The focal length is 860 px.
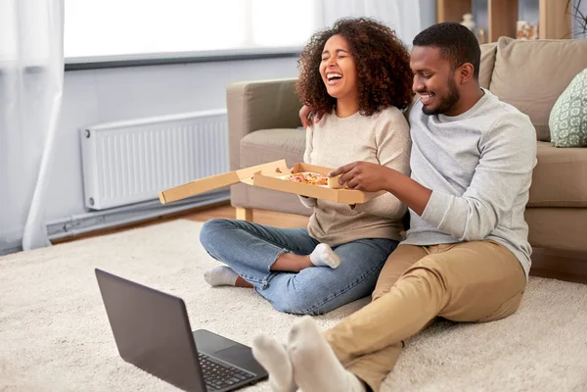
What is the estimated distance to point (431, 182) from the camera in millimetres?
2057

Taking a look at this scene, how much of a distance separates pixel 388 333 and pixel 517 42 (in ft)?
5.26

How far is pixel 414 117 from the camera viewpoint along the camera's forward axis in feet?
7.18

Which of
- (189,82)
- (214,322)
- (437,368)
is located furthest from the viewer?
(189,82)

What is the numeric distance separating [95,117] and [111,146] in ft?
0.45

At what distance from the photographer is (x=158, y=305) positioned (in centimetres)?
157

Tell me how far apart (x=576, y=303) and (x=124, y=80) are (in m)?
2.05

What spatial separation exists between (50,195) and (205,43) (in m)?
1.02

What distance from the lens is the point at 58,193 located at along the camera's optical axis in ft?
10.8

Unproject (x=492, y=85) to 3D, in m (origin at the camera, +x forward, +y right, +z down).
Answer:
(2.88, 0.67, -0.37)

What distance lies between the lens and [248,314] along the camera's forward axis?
7.16 feet

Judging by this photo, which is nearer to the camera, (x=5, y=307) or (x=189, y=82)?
(x=5, y=307)

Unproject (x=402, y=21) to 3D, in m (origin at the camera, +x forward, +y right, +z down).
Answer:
(4.59, 0.59, -0.94)

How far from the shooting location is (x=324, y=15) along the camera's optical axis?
419 centimetres

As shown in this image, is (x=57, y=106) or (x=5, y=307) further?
(x=57, y=106)

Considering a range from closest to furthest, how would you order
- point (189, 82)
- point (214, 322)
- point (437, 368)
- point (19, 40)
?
point (437, 368) < point (214, 322) < point (19, 40) < point (189, 82)

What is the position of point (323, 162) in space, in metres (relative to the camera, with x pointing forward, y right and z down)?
(2.27, 0.08, -0.09)

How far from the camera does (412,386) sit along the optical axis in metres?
1.69

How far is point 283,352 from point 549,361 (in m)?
0.65

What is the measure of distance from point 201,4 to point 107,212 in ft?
3.33

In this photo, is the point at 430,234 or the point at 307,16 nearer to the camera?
the point at 430,234

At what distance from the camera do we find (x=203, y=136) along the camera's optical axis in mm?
3729

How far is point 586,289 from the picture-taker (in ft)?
7.53
